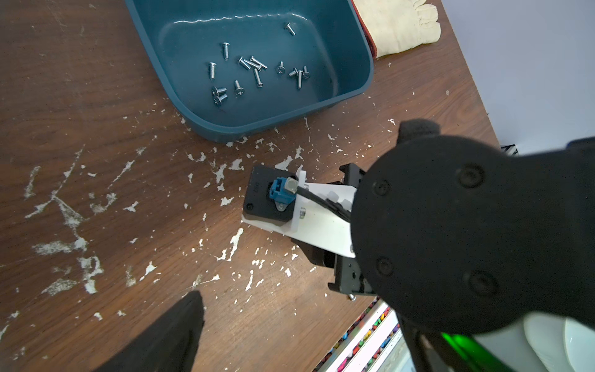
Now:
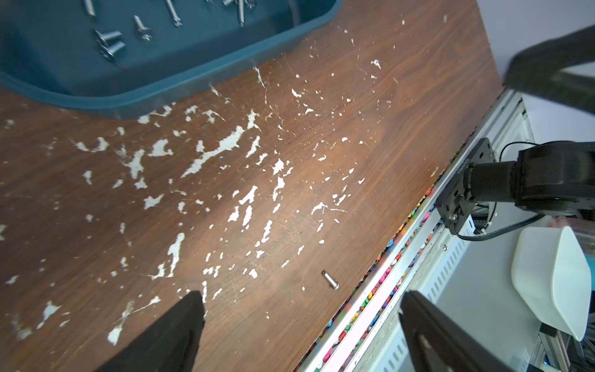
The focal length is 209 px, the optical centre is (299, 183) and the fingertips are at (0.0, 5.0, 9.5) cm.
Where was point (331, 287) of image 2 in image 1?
[349, 299]
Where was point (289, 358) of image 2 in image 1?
[309, 358]
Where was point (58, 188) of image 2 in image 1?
[172, 182]
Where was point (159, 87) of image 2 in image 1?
[249, 127]
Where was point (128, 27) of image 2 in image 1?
[230, 86]
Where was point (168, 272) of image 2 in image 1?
[228, 257]
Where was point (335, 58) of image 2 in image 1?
[361, 115]
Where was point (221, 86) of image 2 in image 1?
[281, 127]
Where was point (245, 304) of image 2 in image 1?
[279, 297]
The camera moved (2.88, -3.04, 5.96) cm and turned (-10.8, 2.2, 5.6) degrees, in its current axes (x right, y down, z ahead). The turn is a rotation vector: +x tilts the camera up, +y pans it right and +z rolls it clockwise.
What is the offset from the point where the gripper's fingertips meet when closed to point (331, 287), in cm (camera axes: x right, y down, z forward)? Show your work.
Match in image 1: (349, 299)
Lens distortion: small
With the camera's turn undone = (349, 299) rotated by (10.8, -2.2, -5.6) degrees = (345, 247)
Parallax in y = 247 - 287 = -40 px
Pixels from centre = 247 - 183 = 64 px
Depth = (focal length * move down - pixels from centre * move ahead) / parallax = (209 * (-3.04) - 64 * 5.96) / (-40) = (-635.36 - 381.44) / (-40) = -1016.8 / (-40) = 25.4 cm
Right of the camera ~ 3.9 cm
Down from the camera ~ 11.9 cm
From the fingertips = (right, down, depth) - fingertips = (3.9, 11.9, 25.4) - (0.0, 5.0, 9.5) = (3.9, 6.9, 15.9) cm
Between the fingers? no
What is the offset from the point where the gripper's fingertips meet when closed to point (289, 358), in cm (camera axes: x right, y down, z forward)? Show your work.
Match in image 1: (309, 358)
Lens distortion: small
With the camera's turn undone = (309, 358) rotated by (10.8, -2.2, -5.6) degrees = (313, 298)
Parallax in y = 298 - 358 = -60 px
Pixels from centre = 298 - 183 = 115 px
Depth = (focal length * move down - pixels from centre * move ahead) / parallax = (209 * (-3.04) - 115 * 5.96) / (-60) = (-635.36 - 685.4) / (-60) = -1320.76 / (-60) = 22.0 cm
Right of the camera ~ -1.1 cm
Down from the camera ~ 17.3 cm
From the fingertips = (right, down, depth) - fingertips = (-1.1, 17.3, 22.0) - (0.0, 5.0, 9.5) = (-1.1, 12.3, 12.5) cm
Between the fingers? no
